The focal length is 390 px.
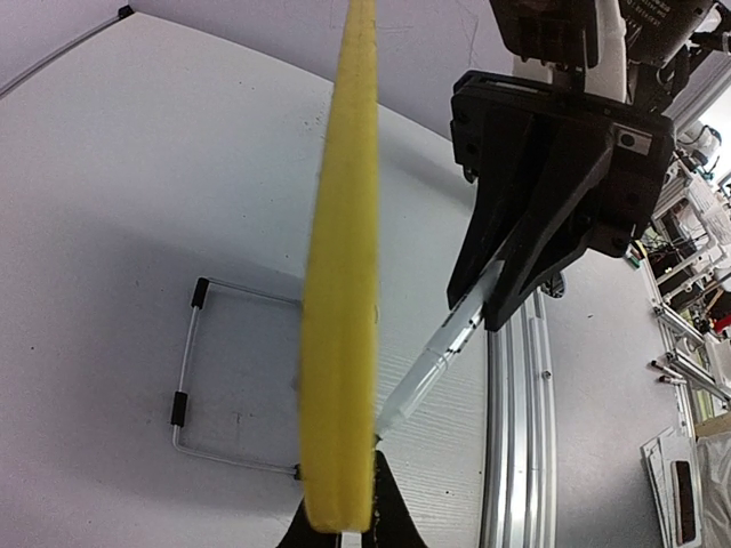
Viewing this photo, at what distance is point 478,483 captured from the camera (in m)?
0.333

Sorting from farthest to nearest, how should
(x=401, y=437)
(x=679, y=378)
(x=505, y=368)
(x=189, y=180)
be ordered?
(x=679, y=378)
(x=505, y=368)
(x=189, y=180)
(x=401, y=437)

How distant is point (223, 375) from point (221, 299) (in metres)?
0.070

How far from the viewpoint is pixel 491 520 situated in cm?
30.9

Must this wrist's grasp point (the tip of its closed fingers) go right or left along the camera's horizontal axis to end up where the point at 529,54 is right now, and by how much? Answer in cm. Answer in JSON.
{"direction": "right", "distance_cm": 5.8}

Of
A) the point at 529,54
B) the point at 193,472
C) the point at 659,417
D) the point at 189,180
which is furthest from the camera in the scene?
the point at 659,417

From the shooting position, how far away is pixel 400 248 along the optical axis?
465 millimetres

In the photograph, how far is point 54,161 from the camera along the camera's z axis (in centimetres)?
32.9

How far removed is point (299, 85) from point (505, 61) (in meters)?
0.354

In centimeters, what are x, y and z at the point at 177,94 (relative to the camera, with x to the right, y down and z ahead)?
(-24.5, -23.8, 46.0)

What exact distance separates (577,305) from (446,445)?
0.358 metres

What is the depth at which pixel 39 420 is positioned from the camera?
0.212 m

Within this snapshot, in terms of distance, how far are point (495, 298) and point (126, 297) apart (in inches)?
11.87

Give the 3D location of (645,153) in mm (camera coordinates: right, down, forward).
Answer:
(117, -46, 123)

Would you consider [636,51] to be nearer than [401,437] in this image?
Yes

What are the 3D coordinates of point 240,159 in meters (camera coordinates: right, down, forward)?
(-0.138, -0.129, 0.440)

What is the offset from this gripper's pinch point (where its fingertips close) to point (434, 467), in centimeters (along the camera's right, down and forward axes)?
(7.4, 13.6, 23.4)

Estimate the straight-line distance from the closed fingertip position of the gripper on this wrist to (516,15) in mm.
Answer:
141

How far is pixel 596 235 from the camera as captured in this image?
15.6 centimetres

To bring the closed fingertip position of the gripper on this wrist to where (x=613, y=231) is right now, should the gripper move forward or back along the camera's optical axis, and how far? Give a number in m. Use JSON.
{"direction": "forward", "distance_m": 0.056}

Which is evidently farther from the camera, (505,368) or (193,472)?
(505,368)

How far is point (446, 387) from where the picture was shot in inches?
15.04

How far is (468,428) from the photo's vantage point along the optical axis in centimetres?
36.5

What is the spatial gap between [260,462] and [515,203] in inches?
10.25

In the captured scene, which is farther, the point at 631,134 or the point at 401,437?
the point at 401,437

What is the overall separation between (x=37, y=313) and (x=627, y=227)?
41.1cm

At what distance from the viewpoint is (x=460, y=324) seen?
11.9 centimetres
